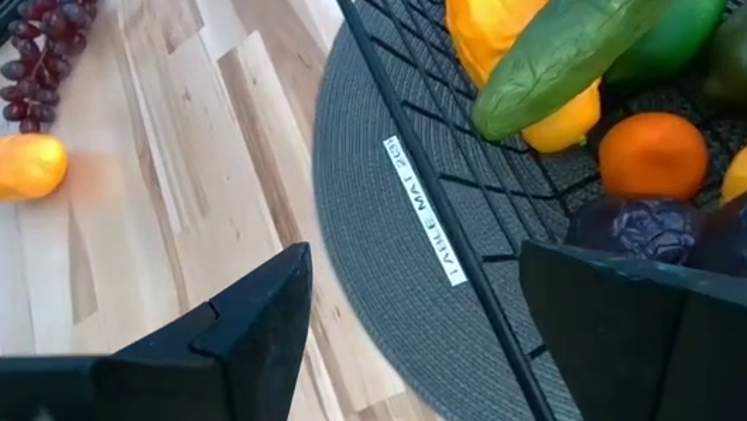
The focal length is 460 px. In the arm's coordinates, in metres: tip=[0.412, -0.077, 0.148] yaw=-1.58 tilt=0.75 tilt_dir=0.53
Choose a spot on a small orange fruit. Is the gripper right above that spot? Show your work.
Small orange fruit: at (654, 153)
Spot straight below the gripper: (451, 268)
Error right in the picture ≈ 0.066 m
Error up in the picture ≈ 0.055 m
Picture right, in the arm's axes = (cos(yaw), sin(yaw)) = (cos(-1.58), sin(-1.58)) = (-0.009, -1.000)
Picture up, in the arm's axes = (-sin(yaw), cos(yaw)) = (1.000, -0.009)
Move = error right × picture right + error up × picture up = 0.066 × (-0.009, -1.000) + 0.055 × (1.000, -0.009) = (0.054, -0.066) m
Target = tip + move = (0.412, -0.077) + (0.054, -0.066) = (0.466, -0.143) m
Distance to move = √(0.054² + (-0.066)²) = 0.085 m
Lined up (within 0.02 m)? 0.085 ≥ 0.02, so no
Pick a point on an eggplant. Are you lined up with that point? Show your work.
Eggplant: at (647, 229)
Spot straight below the gripper: (451, 268)
Error right in the picture ≈ 0.056 m
Error up in the picture ≈ 0.018 m
Picture right, in the arm's axes = (cos(yaw), sin(yaw)) = (cos(-1.58), sin(-1.58)) = (-0.009, -1.000)
Picture up, in the arm's axes = (-sin(yaw), cos(yaw)) = (1.000, -0.009)
Move = error right × picture right + error up × picture up = 0.056 × (-0.009, -1.000) + 0.018 × (1.000, -0.009) = (0.017, -0.056) m
Target = tip + move = (0.412, -0.077) + (0.017, -0.056) = (0.429, -0.133) m
Distance to move = √(0.017² + (-0.056)²) = 0.059 m
Lined up (within 0.02 m)? 0.059 ≥ 0.02, so no
